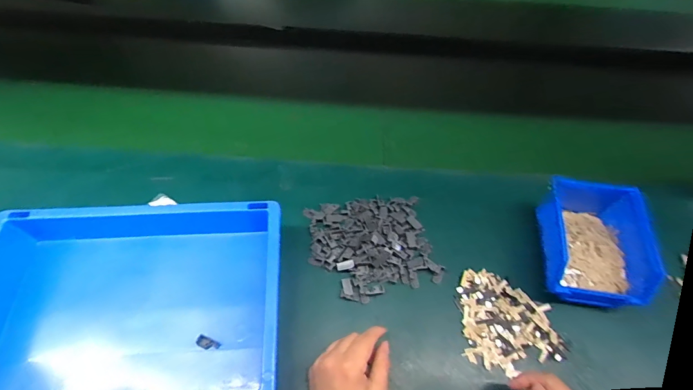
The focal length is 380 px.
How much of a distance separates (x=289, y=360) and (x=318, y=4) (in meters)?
1.017

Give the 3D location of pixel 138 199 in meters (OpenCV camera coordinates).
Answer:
(-0.282, 0.006, 0.516)

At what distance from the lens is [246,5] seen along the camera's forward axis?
114.7 cm

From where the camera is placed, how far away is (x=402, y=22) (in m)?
1.046

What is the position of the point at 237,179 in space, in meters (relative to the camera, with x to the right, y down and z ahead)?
(-0.153, -0.022, 0.531)

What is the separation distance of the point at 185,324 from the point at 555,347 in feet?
1.395

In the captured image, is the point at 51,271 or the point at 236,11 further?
the point at 236,11

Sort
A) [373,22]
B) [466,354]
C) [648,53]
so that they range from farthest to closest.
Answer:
1. [373,22]
2. [648,53]
3. [466,354]

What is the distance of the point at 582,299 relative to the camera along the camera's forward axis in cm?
45.4

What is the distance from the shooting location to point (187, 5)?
113.6 centimetres

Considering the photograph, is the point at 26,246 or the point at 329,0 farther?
the point at 329,0

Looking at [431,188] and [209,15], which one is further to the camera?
[209,15]

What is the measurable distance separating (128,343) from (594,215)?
0.596 metres

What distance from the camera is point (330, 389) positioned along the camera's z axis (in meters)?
0.359

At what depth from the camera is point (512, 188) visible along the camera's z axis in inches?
21.91

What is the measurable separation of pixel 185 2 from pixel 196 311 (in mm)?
1039

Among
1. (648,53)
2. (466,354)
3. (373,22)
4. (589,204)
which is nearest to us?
(466,354)

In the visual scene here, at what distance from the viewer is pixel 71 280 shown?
44.0 centimetres

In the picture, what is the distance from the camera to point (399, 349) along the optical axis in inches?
17.04

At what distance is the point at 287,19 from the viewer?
3.851 feet

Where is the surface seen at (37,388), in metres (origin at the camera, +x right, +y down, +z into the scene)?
(-0.304, 0.190, 0.374)
